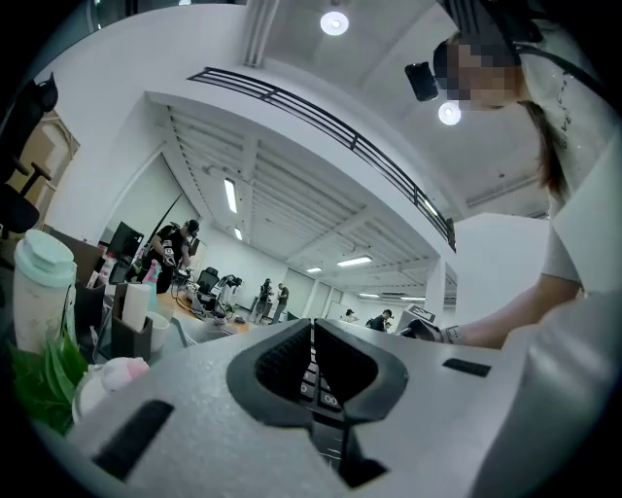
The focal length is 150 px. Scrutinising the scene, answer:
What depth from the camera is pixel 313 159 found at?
58.24 inches

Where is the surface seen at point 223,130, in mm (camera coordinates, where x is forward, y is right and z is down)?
(1645, -1317, -1755)

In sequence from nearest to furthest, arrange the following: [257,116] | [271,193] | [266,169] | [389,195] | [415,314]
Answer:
[415,314] → [257,116] → [389,195] → [266,169] → [271,193]

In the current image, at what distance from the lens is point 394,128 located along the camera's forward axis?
2220mm

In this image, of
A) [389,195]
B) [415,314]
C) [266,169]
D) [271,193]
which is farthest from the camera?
[271,193]

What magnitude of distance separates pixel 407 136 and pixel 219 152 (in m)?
3.62

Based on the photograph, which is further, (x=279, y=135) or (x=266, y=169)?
(x=266, y=169)

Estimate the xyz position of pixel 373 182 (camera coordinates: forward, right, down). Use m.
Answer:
(1.644, 0.769, -0.814)

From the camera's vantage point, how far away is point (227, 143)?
6.073 ft

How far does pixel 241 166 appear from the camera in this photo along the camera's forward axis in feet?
7.45

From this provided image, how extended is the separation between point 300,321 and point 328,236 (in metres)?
3.15

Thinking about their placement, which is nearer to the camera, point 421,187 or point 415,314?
point 415,314

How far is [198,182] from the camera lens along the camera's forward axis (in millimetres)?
3253

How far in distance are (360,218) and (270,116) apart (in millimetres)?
1850

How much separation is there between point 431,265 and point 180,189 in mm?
6350

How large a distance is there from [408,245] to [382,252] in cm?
65.7

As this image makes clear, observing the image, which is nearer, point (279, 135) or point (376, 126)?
point (279, 135)

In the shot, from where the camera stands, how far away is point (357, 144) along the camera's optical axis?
204.8 centimetres

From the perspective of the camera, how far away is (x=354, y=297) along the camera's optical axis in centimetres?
498.6

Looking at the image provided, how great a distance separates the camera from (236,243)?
5.08 m

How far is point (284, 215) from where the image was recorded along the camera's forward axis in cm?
327.2

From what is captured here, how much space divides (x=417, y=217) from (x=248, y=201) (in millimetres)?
3417

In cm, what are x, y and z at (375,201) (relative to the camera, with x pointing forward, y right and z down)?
(170.6, 80.5, -58.1)
